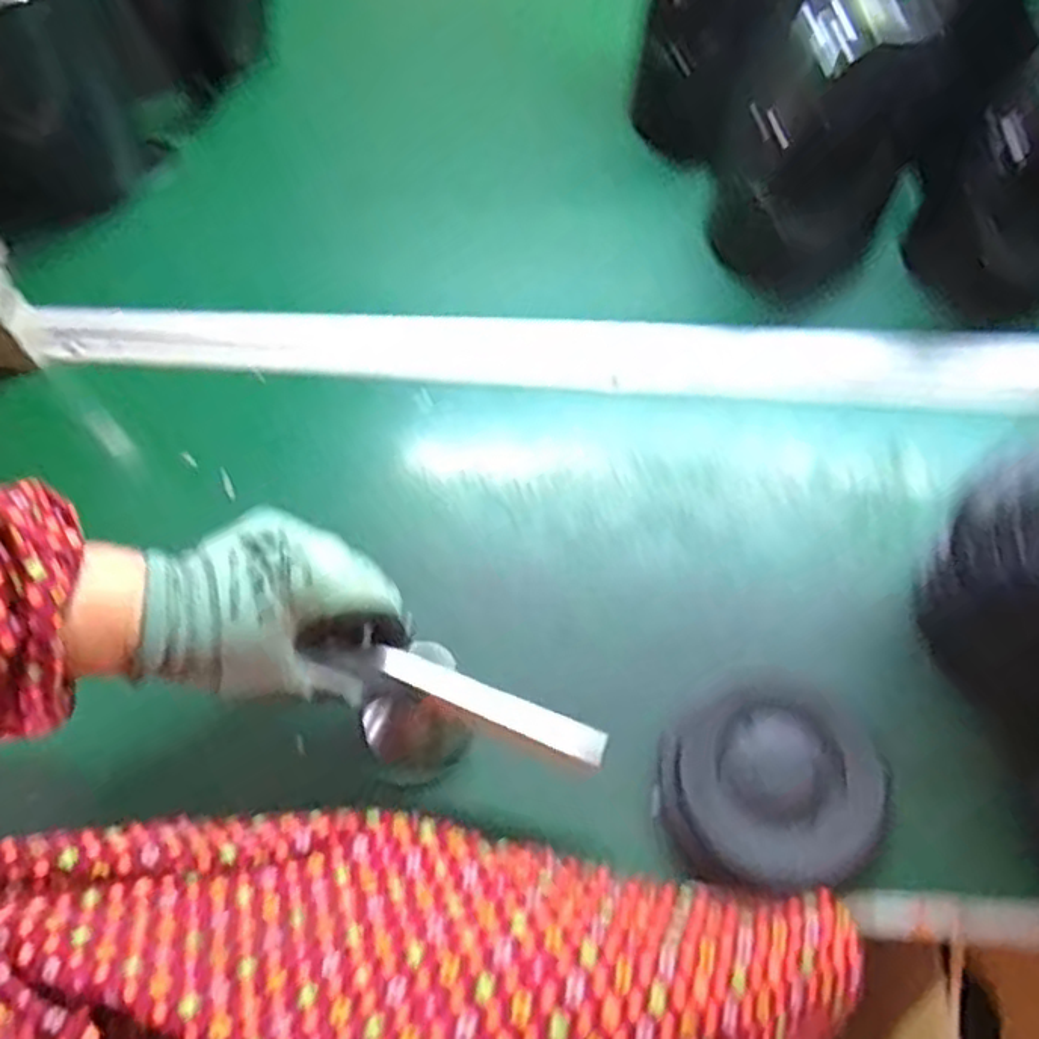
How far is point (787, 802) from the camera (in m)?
0.473
